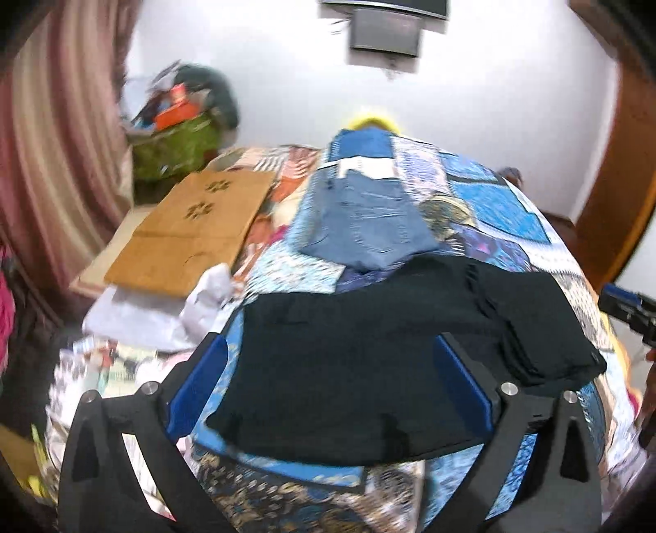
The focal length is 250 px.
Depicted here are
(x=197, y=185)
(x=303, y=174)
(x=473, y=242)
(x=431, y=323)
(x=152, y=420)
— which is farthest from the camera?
(x=303, y=174)

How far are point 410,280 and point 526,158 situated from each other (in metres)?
1.962

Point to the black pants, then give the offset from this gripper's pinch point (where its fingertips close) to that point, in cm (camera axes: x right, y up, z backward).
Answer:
(369, 361), offset (3.6, -5.2, -8.1)

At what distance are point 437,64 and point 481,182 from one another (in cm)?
105.1

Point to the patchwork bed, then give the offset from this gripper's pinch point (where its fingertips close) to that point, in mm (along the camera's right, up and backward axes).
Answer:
(512,213), offset (504, 175, -418)

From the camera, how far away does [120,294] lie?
47.4 centimetres

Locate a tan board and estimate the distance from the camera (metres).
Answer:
(192, 233), 0.525 metres

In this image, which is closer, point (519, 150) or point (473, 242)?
point (473, 242)

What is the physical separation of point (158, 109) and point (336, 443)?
1.674 metres

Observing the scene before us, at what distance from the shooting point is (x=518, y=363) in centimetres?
17.3

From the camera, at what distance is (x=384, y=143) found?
732 millimetres

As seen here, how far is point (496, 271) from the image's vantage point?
293 mm

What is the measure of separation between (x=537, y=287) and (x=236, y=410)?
0.409 m

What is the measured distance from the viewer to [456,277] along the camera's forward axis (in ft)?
0.923

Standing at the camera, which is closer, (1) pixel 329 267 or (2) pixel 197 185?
(1) pixel 329 267

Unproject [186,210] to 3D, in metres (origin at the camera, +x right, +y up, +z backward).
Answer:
(-0.386, 0.148, -0.594)

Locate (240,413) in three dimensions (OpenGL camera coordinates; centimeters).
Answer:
(-7.4, -12.4, -17.4)

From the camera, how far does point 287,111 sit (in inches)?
54.02

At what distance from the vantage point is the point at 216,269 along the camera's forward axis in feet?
1.358

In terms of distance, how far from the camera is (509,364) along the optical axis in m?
0.177
